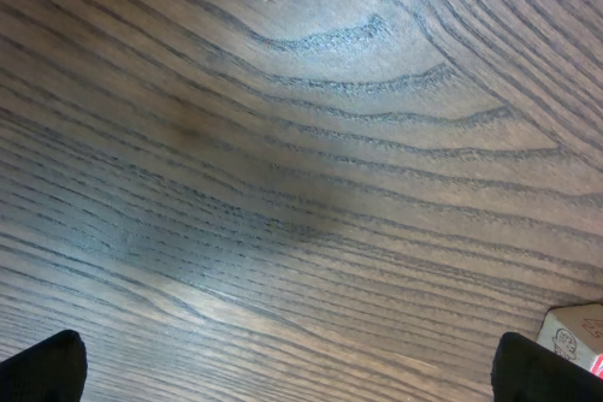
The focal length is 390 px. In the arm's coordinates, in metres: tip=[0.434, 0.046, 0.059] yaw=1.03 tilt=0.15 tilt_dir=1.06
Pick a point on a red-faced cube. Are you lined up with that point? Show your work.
Red-faced cube: at (585, 333)
Spot straight below the gripper: (256, 227)
Offset right in the picture ≈ 0.153 m
Offset up in the picture ≈ -0.057 m
Picture right, in the arm's axes = (cos(yaw), sin(yaw)) = (cos(1.03), sin(1.03)) = (0.515, 0.857)
Picture up, in the arm's axes = (-sin(yaw), cos(yaw)) = (-0.857, 0.515)
Move = offset right · picture right + offset up · picture up = 0.153 · (0.515, 0.857) + (-0.057) · (-0.857, 0.515) = (0.128, 0.102) m
Target = tip + move = (0.434, 0.046) + (0.128, 0.102) = (0.562, 0.148) m
Length of the move = √(0.128² + 0.102²) = 0.164 m
Lined up (within 0.02 m)? 0.164 ≥ 0.02, so no
